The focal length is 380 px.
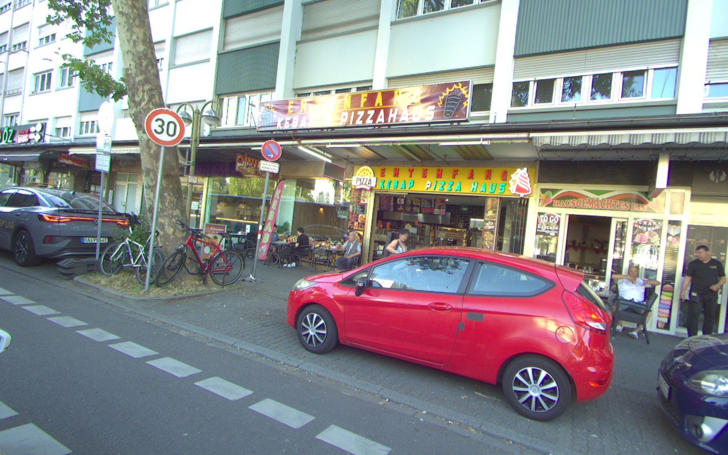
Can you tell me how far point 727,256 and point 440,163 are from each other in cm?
626

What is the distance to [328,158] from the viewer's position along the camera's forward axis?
37.8ft

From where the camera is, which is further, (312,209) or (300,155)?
(312,209)

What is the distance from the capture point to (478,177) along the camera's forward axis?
952 centimetres

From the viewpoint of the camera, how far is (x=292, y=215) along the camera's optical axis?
13.1 m

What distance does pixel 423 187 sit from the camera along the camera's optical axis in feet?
33.6

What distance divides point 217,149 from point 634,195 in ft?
35.8

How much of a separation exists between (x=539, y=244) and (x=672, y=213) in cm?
252

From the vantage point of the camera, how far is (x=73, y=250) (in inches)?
307

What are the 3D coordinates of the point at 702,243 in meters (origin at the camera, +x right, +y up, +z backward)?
(7.03, -0.33, -7.83)

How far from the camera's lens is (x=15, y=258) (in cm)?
798

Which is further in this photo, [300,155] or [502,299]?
[300,155]

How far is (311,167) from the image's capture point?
40.4 ft

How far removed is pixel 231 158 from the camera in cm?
1370

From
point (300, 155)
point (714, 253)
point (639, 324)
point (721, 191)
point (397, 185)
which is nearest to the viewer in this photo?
point (639, 324)

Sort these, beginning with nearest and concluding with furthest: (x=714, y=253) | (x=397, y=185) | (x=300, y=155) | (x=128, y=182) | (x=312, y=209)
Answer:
(x=714, y=253) < (x=397, y=185) < (x=300, y=155) < (x=312, y=209) < (x=128, y=182)

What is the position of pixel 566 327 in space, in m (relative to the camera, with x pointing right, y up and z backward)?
(1.85, -0.88, -3.43)

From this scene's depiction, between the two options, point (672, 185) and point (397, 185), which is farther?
point (397, 185)

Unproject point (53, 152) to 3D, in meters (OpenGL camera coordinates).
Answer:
(-14.21, 3.27, -17.66)

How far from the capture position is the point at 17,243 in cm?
784

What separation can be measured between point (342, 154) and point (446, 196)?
3.16 m

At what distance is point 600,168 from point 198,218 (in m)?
15.1

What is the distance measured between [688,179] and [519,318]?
6.53 meters
